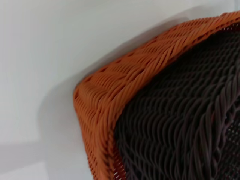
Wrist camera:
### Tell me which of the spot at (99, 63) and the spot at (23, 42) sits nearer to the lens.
spot at (23, 42)

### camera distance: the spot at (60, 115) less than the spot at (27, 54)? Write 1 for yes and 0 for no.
0

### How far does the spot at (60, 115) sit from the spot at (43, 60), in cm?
7.5

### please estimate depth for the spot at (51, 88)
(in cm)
25.1

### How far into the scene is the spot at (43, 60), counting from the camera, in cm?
23.0

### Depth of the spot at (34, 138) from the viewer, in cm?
25.9

